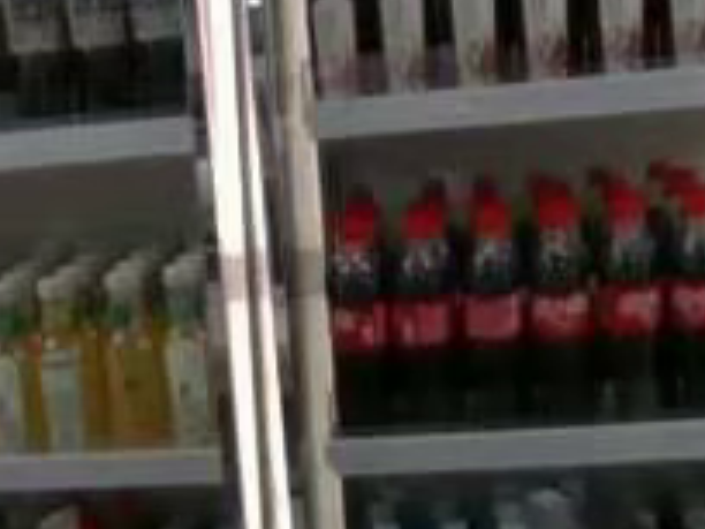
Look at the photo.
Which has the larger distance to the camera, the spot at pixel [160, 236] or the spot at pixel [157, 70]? the spot at pixel [160, 236]
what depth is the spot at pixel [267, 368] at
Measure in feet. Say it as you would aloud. four feet
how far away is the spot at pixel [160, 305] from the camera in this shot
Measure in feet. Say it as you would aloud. four feet
